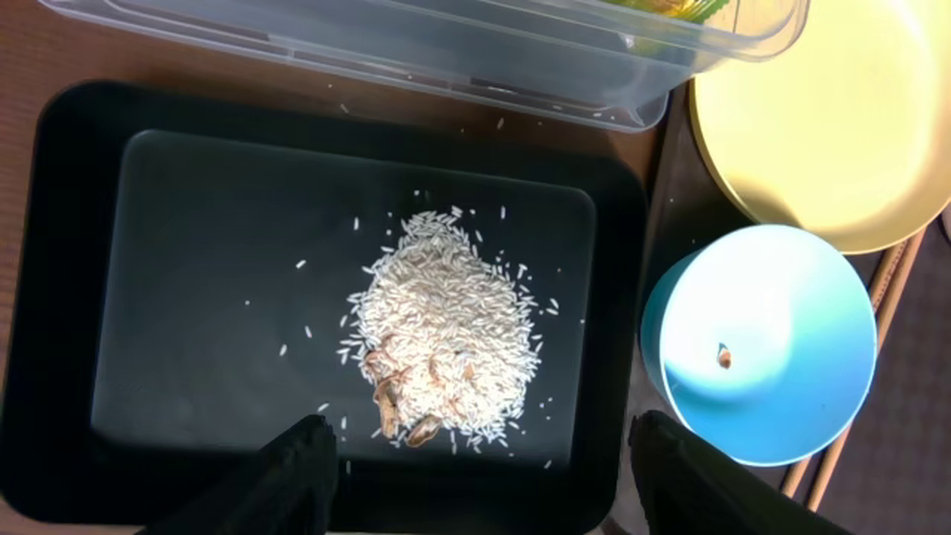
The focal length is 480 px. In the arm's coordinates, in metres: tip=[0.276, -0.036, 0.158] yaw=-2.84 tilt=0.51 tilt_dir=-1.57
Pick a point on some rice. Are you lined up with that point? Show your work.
Rice: at (443, 312)
Spot straight below the gripper: (426, 340)
Gap right in the picture ≈ 0.008 m
Gap up in the picture ≈ 0.015 m
Picture right, in the arm's axes = (cos(yaw), sin(yaw)) = (cos(-2.84), sin(-2.84)) = (-0.955, -0.297)
Picture up, in the arm's axes = (-sin(yaw), cos(yaw)) = (0.297, -0.955)
Move = gap right × picture right + gap up × picture up = 0.008 × (-0.955, -0.297) + 0.015 × (0.297, -0.955) = (-0.003, -0.017) m
Goal = tip + move = (0.276, -0.036) + (-0.003, -0.017) = (0.273, -0.053) m
Length of the move = √((-0.003)² + (-0.017)²) = 0.017 m
Lined up (within 0.02 m)? 0.017 < 0.02, so yes
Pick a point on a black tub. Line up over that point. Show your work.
Black tub: at (196, 192)
Spot straight below the gripper: (426, 340)
Gap right in the picture ≈ -0.116 m
Gap up in the picture ≈ 0.074 m
Picture right, in the arm's axes = (cos(yaw), sin(yaw)) = (cos(-2.84), sin(-2.84)) = (-0.955, -0.297)
Picture up, in the arm's axes = (-sin(yaw), cos(yaw)) = (0.297, -0.955)
Move = gap right × picture right + gap up × picture up = -0.116 × (-0.955, -0.297) + 0.074 × (0.297, -0.955) = (0.133, -0.036) m
Goal = tip + move = (0.276, -0.036) + (0.133, -0.036) = (0.409, -0.072) m
Length of the move = √(0.133² + (-0.036)²) = 0.138 m
Lined up before moving (within 0.02 m)? 0.138 ≥ 0.02, so no
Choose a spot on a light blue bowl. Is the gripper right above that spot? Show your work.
Light blue bowl: at (764, 296)
Spot straight below the gripper: (426, 340)
Gap right in the picture ≈ 0.194 m
Gap up in the picture ≈ 0.024 m
Picture right, in the arm's axes = (cos(yaw), sin(yaw)) = (cos(-2.84), sin(-2.84)) = (-0.955, -0.297)
Picture up, in the arm's axes = (-sin(yaw), cos(yaw)) = (0.297, -0.955)
Move = gap right × picture right + gap up × picture up = 0.194 × (-0.955, -0.297) + 0.024 × (0.297, -0.955) = (-0.178, -0.081) m
Goal = tip + move = (0.276, -0.036) + (-0.178, -0.081) = (0.098, -0.117) m
Length of the move = √((-0.178)² + (-0.081)²) = 0.196 m
Lined up (within 0.02 m)? 0.196 ≥ 0.02, so no
